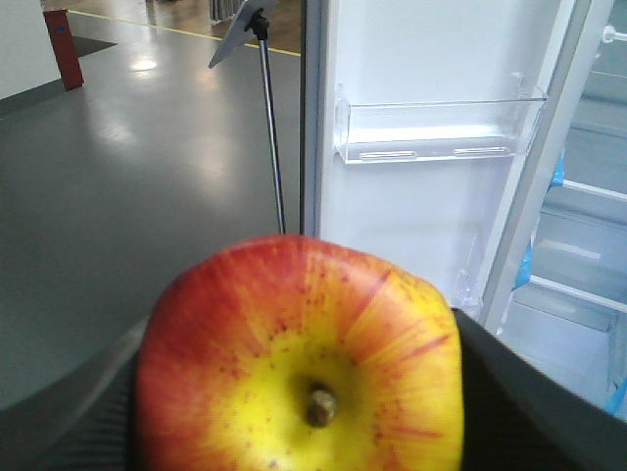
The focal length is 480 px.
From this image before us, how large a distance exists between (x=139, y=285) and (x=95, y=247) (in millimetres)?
361

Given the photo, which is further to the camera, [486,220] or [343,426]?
[486,220]

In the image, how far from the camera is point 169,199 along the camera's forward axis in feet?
8.373

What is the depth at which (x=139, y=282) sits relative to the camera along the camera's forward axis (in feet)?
6.694

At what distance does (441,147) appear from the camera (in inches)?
27.83

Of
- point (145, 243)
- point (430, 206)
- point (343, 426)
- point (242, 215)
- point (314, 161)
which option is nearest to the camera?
point (343, 426)

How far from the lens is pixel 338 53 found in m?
0.651

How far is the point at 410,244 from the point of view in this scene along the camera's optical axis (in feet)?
2.831

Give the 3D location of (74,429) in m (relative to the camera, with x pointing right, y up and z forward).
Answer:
(-0.034, -0.030, 0.069)

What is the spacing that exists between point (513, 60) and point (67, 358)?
1702mm

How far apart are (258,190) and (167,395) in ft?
8.410

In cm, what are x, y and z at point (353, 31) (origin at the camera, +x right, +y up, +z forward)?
(5.5, 25.1, 64.8)

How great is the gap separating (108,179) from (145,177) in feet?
0.653

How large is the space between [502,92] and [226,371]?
2.400 ft

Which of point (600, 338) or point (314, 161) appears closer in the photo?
point (314, 161)

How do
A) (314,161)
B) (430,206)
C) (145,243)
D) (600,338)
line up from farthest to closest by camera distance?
(145,243) > (600,338) > (430,206) > (314,161)

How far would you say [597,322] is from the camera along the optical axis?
1.417 meters

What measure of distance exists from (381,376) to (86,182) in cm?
288.6

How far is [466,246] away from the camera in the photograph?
0.880 m

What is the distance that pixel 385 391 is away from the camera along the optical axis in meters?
0.087

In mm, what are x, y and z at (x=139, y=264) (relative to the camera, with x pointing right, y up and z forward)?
(-755, -196, 2132)

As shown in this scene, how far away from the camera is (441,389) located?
0.087m

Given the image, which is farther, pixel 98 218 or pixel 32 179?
pixel 32 179
